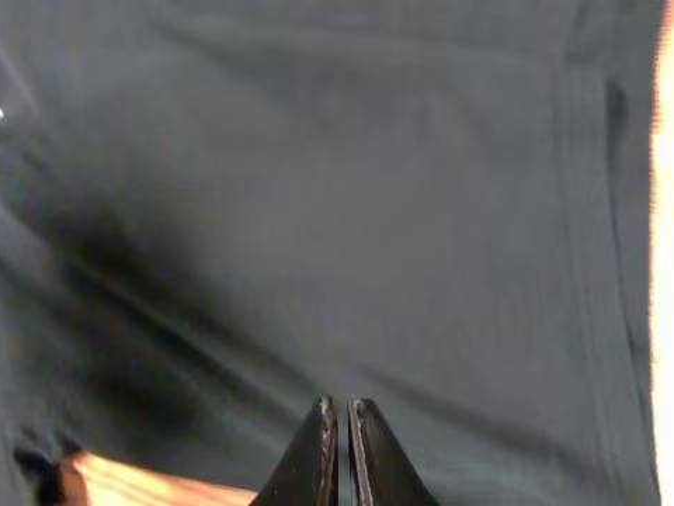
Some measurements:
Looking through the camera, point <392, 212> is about 24.1 cm away.
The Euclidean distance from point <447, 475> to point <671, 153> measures 18.6 cm.
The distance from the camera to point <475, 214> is 22.5 cm.
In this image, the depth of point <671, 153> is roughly 19.4 cm.
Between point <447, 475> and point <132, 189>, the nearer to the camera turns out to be point <447, 475>.
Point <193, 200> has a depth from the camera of 28.8 cm.
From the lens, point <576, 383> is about 20.8 cm away.
